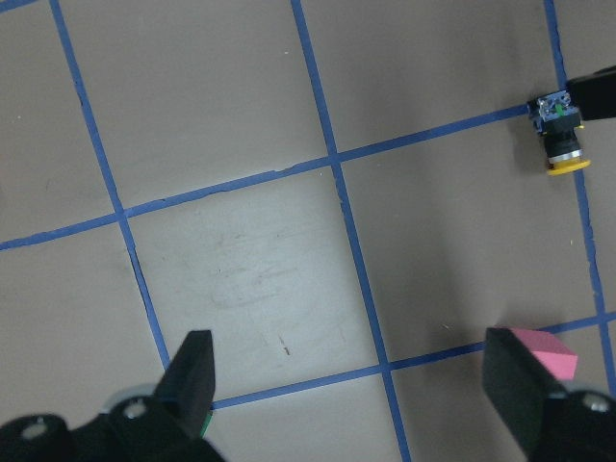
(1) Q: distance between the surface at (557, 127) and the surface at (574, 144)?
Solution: Approx. 23 mm.
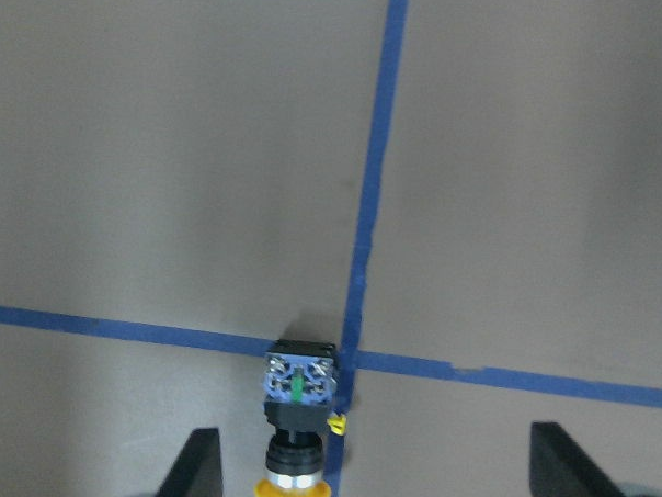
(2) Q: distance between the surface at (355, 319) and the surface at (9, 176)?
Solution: Approx. 201 mm.
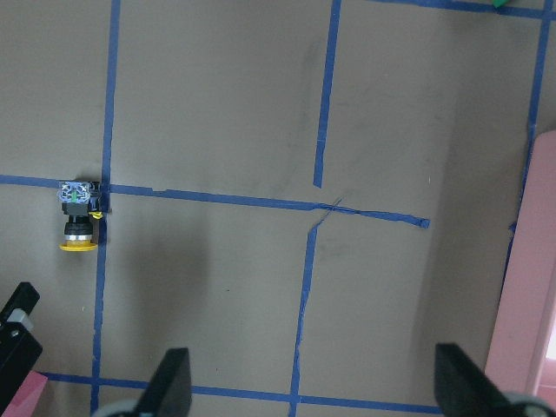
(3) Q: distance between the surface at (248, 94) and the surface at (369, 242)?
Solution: Approx. 219 mm.
